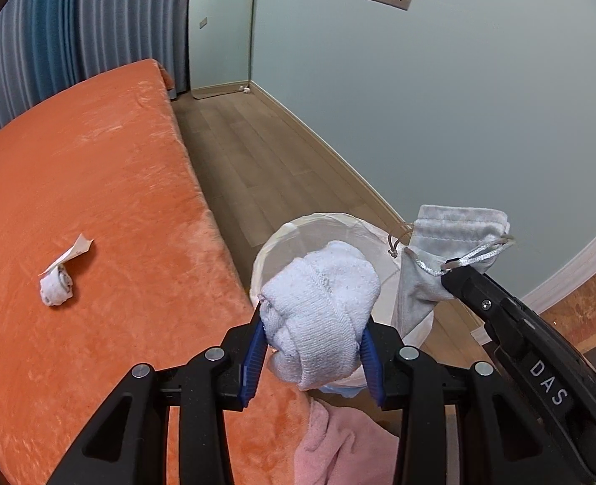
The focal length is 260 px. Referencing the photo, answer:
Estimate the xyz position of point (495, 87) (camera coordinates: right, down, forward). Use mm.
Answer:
(584, -464, 495)

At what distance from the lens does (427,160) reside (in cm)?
84.3

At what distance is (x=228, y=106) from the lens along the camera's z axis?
5.190 ft

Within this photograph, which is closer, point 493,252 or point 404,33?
point 493,252

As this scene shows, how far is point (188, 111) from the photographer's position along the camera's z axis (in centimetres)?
150.5

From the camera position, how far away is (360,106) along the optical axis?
100.4 cm

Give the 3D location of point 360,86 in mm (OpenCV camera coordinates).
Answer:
(265, -679, 953)

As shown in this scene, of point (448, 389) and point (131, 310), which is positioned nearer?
point (448, 389)

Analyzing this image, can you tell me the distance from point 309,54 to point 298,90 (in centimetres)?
25.3

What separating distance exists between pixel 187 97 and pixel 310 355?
83.37 inches

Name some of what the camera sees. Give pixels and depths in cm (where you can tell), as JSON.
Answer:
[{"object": "orange bedspread", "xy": [80, 175]}, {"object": "rolled white sock", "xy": [322, 301], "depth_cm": 9.0}, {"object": "crumpled white tissue wad", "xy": [61, 280]}, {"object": "bin", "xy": [276, 242], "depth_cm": 35.2}, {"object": "pink towel", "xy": [343, 460]}]

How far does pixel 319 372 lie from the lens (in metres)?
0.089

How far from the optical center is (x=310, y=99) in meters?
1.278

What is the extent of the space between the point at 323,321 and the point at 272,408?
0.771 ft

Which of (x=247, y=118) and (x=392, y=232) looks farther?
(x=247, y=118)

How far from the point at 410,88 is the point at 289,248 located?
0.807 meters

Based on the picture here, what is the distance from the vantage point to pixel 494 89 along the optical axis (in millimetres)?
501

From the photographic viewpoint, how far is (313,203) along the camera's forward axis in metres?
1.132
